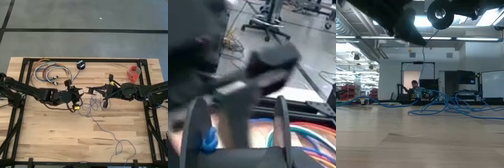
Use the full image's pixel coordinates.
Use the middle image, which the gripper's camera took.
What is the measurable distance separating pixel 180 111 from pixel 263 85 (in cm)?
6.6

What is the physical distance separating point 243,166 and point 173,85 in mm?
104

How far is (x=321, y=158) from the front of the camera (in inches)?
22.65

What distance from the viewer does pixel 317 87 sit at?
300.6cm

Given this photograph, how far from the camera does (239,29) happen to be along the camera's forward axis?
3.990 metres

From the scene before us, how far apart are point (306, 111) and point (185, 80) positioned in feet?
1.822

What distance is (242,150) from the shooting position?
12.0 centimetres

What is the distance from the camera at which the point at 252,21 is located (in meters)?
4.135

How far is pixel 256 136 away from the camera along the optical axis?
602mm

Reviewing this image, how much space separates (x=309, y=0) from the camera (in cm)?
535.5

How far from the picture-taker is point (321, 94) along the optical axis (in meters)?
2.874

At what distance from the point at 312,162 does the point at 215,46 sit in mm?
118

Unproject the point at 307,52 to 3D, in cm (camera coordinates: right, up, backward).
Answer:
(68.1, 37.6, -388.2)

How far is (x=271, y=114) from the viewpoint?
66.9cm

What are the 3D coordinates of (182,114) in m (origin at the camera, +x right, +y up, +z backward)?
(-0.046, -0.020, -0.211)

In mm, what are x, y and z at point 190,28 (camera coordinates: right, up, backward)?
(-33, 29, -172)
